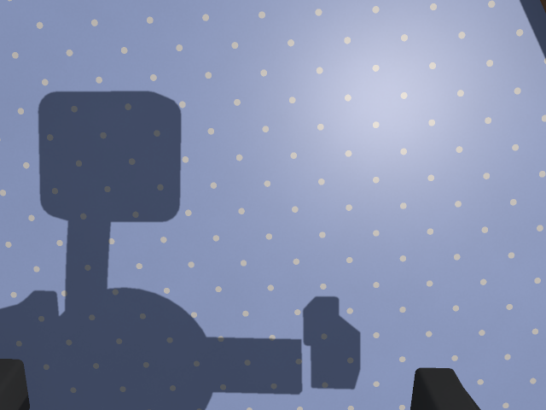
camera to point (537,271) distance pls Looks like 196 millimetres.
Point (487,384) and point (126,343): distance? Around 139 millimetres.
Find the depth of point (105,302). 194 millimetres, roughly.
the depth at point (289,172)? It's roughly 189 millimetres from the lens.
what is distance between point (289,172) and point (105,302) Looks like 86 millimetres.
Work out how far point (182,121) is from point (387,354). Roughly 116 millimetres.
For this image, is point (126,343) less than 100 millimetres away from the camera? no
